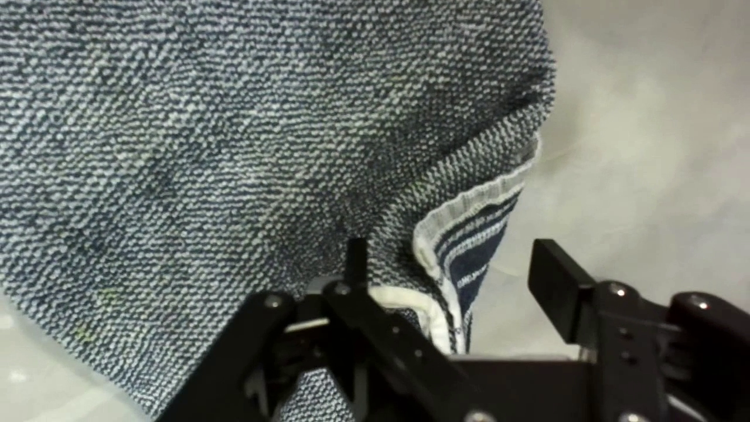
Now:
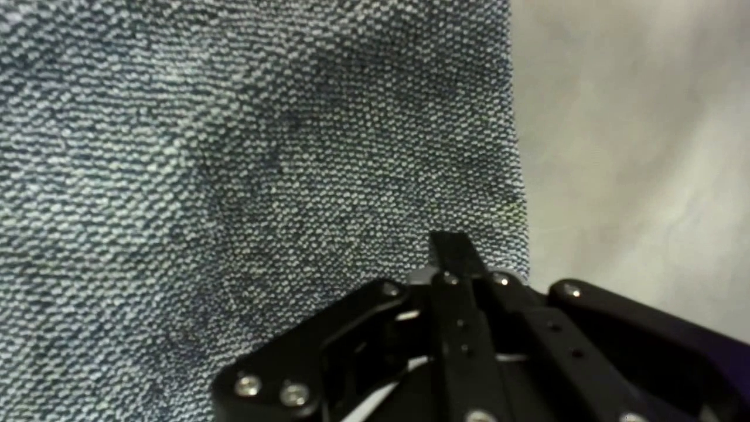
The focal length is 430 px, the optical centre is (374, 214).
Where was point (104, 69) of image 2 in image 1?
[204, 180]
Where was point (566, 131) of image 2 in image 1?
[623, 133]
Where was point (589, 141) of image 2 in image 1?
[651, 137]
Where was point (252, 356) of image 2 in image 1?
on the gripper
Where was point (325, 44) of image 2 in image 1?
[368, 130]
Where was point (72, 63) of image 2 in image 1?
[182, 181]
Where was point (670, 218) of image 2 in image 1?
out of view
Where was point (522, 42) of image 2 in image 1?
[565, 59]
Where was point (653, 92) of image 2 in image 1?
[727, 72]
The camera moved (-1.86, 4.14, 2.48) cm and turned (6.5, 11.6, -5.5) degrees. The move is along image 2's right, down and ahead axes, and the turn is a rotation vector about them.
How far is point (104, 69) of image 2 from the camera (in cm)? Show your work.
Same point in image 1: (204, 180)
Lens distortion: small
Corrected for the turn = (204, 180) rotated by (-6.5, -11.6, 5.5) degrees = (96, 206)
Shift in y = 206 − 69 = 137 px
Pixels from centre = 206 − 214 = -8 px
Depth = (focal length × move down − pixels from centre × move ahead) / shift = (430 × 4.14 − (-8) × 2.48) / 137 = (1780.2 − (-19.84)) / 137 = 1800.04 / 137 = 13.1 cm
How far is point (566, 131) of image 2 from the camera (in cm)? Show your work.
Same point in image 1: (623, 133)
Lens distortion: small
Corrected for the turn = (623, 133) rotated by (-6.5, -11.6, 5.5) degrees = (519, 205)
Shift in y = 205 − 131 = 74 px
Pixels from centre = 205 − 214 = -9 px
Depth = (focal length × move down − pixels from centre × move ahead) / shift = (430 × 4.14 − (-9) × 2.48) / 74 = (1780.2 − (-22.32)) / 74 = 1802.52 / 74 = 24.4 cm
